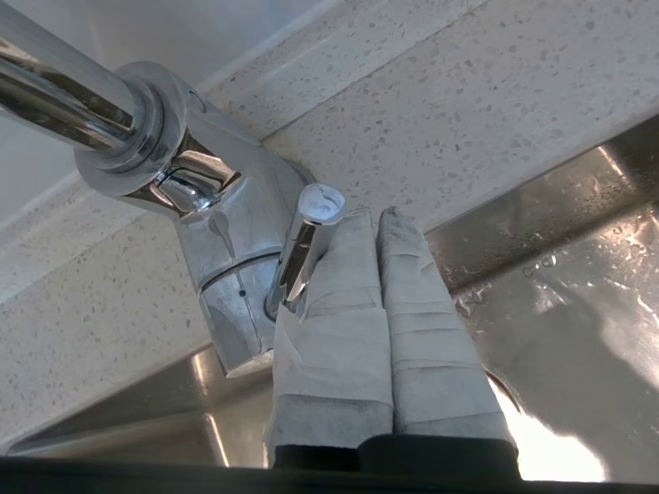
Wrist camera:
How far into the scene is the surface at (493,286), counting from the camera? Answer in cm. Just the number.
42.3

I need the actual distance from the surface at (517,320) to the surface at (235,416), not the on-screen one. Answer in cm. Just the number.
30.5

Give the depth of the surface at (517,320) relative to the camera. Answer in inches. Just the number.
16.2

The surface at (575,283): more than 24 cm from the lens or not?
Yes

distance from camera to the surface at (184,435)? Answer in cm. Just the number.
43.1

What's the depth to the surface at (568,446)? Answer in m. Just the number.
0.379

